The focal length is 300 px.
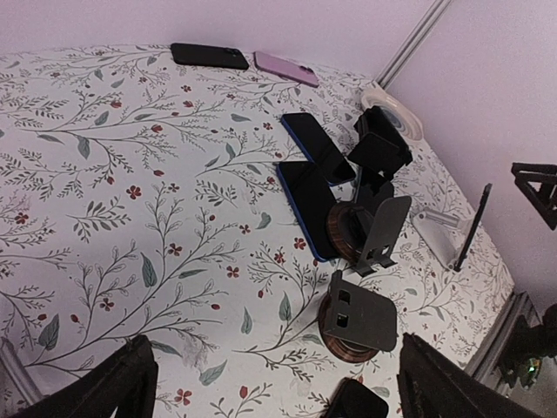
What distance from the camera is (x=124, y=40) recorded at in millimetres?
426

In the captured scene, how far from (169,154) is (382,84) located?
731mm

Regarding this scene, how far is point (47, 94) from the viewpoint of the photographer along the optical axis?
0.307 meters

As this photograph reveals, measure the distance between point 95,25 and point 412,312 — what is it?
66.4 centimetres

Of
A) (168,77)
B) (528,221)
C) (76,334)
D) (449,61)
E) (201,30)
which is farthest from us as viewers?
(449,61)

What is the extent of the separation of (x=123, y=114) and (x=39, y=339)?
0.942 feet

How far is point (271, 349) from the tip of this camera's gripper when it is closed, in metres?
0.190

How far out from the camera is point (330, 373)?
26.9 centimetres

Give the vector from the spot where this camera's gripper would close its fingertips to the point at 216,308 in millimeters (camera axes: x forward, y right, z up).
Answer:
(171, -56, -46)

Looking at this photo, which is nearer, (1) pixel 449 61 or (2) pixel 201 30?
(2) pixel 201 30

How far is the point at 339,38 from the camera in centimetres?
63.6

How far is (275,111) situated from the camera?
18.92 inches

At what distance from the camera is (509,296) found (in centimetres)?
50.3

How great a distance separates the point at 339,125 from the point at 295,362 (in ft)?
1.410

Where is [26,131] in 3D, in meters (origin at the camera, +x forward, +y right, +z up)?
(0.267, -0.305, 0.089)

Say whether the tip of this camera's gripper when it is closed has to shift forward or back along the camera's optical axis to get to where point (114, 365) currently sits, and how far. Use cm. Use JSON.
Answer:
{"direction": "back", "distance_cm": 2.5}

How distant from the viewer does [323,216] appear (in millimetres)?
376

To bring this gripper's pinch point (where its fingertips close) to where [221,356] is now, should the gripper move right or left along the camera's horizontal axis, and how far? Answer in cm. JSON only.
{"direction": "left", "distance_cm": 4.9}

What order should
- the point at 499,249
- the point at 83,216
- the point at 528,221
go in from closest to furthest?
1. the point at 83,216
2. the point at 528,221
3. the point at 499,249

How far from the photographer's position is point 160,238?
28.0 centimetres

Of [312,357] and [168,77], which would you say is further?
[168,77]

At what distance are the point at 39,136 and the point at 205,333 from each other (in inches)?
11.75

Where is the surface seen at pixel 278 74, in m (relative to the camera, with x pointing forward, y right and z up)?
(0.561, 0.006, 0.263)

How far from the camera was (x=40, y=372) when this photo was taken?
161 millimetres

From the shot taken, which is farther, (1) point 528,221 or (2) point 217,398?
(1) point 528,221

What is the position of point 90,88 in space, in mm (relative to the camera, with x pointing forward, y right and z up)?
(345, -266, 167)

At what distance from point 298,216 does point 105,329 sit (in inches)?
9.81
